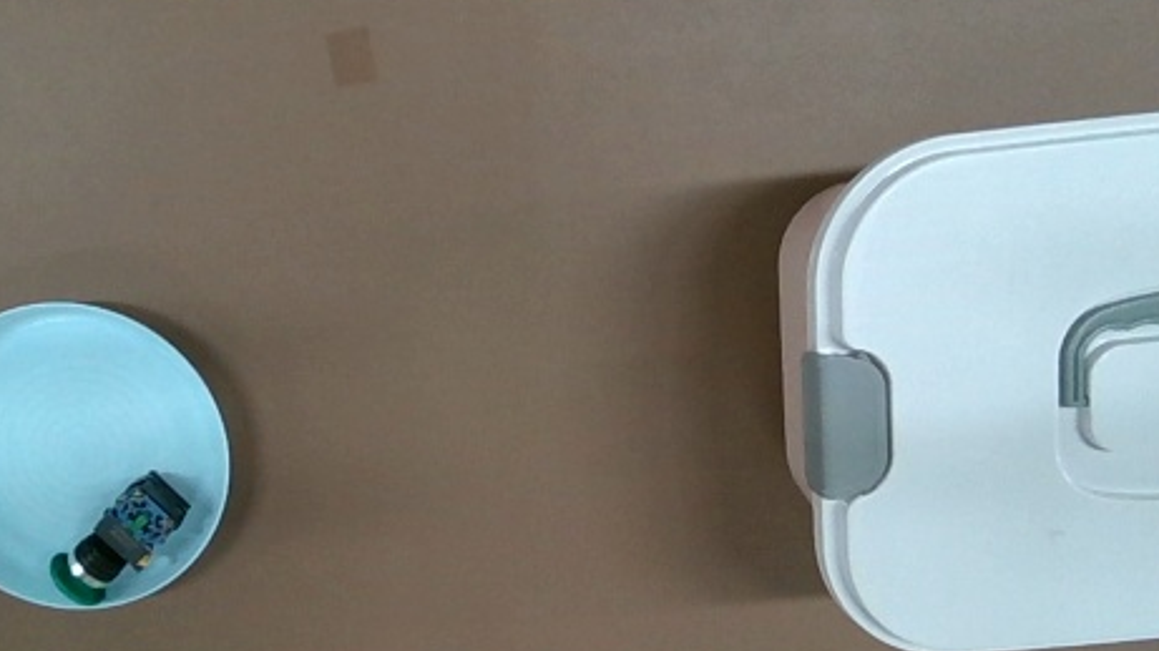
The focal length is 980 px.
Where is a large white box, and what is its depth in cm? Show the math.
Pixel: (1024, 473)
Endpoints: (1023, 125), (1044, 648)
Apparent size = √((1044 - 1023)² + (648 - 125)²) = 523 px
True size ≈ 23.8 cm
Distance = focal length · true size / apparent size = 980 · 23.8 / 523 = 44.6 cm
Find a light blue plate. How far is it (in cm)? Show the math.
Pixel: (18, 426)
Endpoints: (69, 302), (69, 609)
Apparent size = 609 - 302 = 307 px
True size ≈ 17.9 cm
Distance = focal length · true size / apparent size = 980 · 17.9 / 307 = 57.1 cm
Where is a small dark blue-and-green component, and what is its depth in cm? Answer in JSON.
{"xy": [126, 531], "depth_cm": 55.7}
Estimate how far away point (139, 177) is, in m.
0.555
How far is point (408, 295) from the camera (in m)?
0.568
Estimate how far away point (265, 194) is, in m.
0.557
